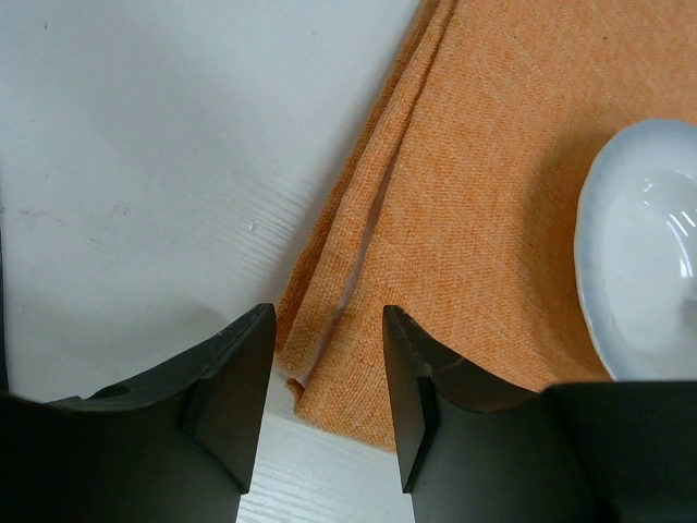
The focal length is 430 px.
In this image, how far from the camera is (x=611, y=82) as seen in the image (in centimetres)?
27.2

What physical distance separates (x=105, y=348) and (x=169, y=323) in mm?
24

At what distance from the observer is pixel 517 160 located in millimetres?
236

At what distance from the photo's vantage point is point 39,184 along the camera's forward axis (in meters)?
0.153

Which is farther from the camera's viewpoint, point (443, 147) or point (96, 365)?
point (443, 147)

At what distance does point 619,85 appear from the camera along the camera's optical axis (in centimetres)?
27.5

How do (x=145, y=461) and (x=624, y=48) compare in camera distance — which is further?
(x=624, y=48)

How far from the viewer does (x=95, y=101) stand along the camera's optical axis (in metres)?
0.160

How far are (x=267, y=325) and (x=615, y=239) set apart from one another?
0.750 ft

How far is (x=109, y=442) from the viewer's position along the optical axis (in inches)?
1.91

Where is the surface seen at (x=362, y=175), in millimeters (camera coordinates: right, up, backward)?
(5, 39, -183)

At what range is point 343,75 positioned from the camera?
0.203 meters

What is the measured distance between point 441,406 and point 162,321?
0.135 m

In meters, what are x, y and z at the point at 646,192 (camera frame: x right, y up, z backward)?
(0.183, 0.047, -0.262)

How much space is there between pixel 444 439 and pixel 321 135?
0.162m

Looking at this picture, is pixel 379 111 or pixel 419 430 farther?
pixel 379 111

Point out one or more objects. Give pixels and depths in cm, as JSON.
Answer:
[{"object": "plate", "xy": [643, 262], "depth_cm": 27.1}]

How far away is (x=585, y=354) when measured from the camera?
0.246 meters
